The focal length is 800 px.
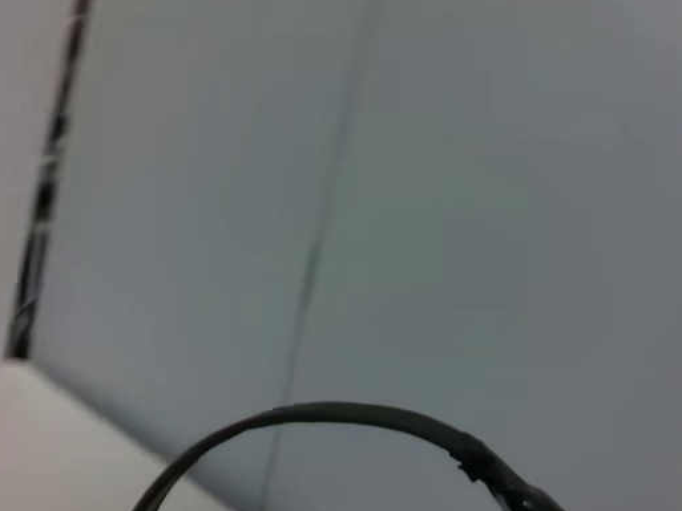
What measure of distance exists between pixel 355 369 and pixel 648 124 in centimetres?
23.5

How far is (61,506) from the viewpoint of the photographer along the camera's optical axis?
543 mm

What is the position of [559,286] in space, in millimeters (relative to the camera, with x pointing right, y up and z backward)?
(112, -16, -410)

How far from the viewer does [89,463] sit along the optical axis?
24.33 inches

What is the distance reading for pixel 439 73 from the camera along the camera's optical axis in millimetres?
480

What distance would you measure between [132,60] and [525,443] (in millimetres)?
510

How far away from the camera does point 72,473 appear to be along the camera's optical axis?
0.596 metres

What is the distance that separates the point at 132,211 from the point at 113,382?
15.5cm

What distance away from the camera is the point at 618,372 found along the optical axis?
1.256 ft

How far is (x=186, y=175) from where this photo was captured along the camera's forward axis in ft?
2.195

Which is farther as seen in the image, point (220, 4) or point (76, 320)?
point (76, 320)

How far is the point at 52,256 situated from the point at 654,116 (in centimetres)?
63.4

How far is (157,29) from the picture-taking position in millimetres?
712

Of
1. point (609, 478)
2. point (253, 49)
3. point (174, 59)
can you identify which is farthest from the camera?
point (174, 59)

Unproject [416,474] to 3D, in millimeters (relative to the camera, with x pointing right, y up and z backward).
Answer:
(45, -129, -472)

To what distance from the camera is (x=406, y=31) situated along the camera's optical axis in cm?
50.3

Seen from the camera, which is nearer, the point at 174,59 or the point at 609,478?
the point at 609,478

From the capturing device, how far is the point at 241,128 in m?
0.620

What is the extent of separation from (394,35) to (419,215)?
0.119m

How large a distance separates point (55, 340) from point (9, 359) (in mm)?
58

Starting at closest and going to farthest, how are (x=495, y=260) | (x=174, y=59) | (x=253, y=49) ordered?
(x=495, y=260)
(x=253, y=49)
(x=174, y=59)

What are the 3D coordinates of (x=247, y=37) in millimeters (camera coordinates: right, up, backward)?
(-71, 166, -620)

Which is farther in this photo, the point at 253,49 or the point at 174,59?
the point at 174,59
